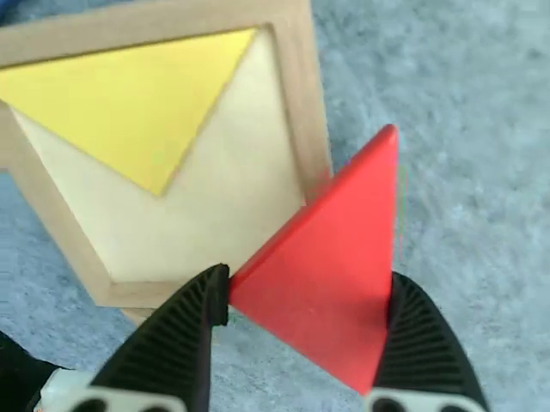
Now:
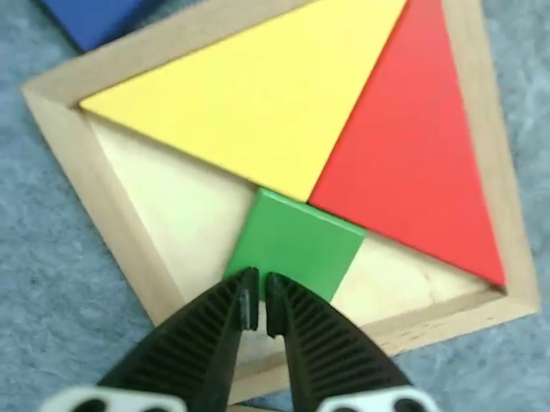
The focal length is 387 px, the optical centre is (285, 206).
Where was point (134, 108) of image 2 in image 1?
[26, 91]
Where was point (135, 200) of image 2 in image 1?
[44, 153]
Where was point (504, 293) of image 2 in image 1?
hidden
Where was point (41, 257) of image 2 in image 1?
out of view
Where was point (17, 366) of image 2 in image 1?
out of view
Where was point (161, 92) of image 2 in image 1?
[45, 82]
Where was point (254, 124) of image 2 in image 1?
[123, 121]
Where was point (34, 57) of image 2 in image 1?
out of view
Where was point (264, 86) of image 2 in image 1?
[128, 92]
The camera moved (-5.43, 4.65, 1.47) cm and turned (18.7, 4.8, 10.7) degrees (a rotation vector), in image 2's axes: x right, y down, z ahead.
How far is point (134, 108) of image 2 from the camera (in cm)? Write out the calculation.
In image 1: (26, 91)
Lens distortion: small
With the camera's turn undone = (26, 91) rotated by (-18.7, -4.8, -10.7) degrees = (-23, 271)
Disparity in y = 271 - 108 = 163 px
Pixels from centre = 271 - 206 = 65 px
Depth = (focal length × move down - pixels from centre × move ahead) / disparity = (387 × 4.65 - 65 × 1.47) / 163 = (1799.55 - 95.55) / 163 = 1704 / 163 = 10.5 cm
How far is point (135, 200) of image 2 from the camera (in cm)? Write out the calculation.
In image 1: (44, 153)
Lens distortion: small
With the camera's turn undone = (44, 153) rotated by (-18.7, -4.8, -10.7) degrees = (-6, 334)
Disparity in x = -6 - 135 = -141 px
Pixels from centre = -6 - 285 = -291 px
Depth = (focal length × move right - pixels from centre × move ahead) / disparity = (387 × (-5.43) - (-291) × 1.47) / (-141) = (-2101.41 - (-427.77)) / (-141) = -1673.64 / (-141) = 11.9 cm
